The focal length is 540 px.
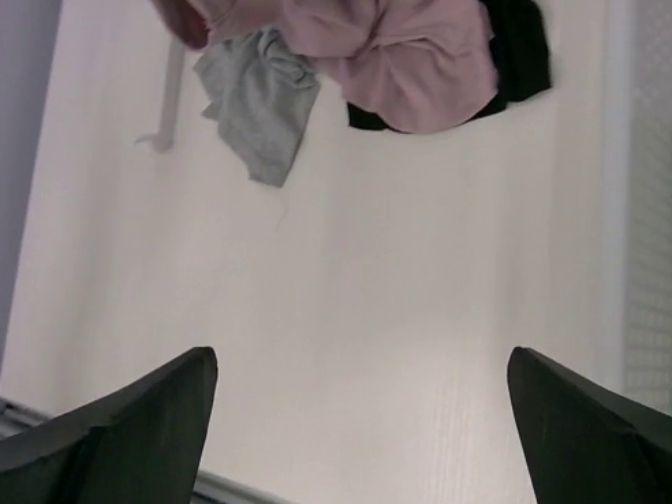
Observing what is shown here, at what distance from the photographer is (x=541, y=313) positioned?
36.6 cm

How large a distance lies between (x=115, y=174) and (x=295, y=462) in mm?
436

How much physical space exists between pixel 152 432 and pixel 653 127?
0.290 metres

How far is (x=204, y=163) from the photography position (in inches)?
23.57

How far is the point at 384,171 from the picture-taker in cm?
46.3

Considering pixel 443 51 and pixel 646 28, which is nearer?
pixel 646 28

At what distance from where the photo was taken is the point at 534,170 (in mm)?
389

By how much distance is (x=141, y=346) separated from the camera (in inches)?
24.00

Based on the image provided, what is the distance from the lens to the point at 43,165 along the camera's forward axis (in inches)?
31.68

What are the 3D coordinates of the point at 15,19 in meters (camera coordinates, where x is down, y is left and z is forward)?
(-0.341, 0.472, 0.836)

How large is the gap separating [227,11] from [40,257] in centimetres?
52.8

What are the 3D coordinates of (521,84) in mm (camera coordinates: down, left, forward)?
(-124, -137, 394)

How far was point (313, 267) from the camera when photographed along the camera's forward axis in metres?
0.489

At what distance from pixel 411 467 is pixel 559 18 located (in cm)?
35.8

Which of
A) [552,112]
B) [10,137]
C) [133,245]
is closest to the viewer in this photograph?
[552,112]

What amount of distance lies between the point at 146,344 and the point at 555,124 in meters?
0.473

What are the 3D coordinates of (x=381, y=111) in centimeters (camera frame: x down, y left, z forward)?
(-11.8, -3.9, 45.9)

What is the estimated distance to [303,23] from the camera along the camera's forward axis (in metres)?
0.453

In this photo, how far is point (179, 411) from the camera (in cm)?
11.9

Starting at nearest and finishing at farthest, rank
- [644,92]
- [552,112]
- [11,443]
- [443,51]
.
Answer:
[11,443]
[644,92]
[552,112]
[443,51]

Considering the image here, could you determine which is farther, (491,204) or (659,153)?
(491,204)

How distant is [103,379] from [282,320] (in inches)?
11.04
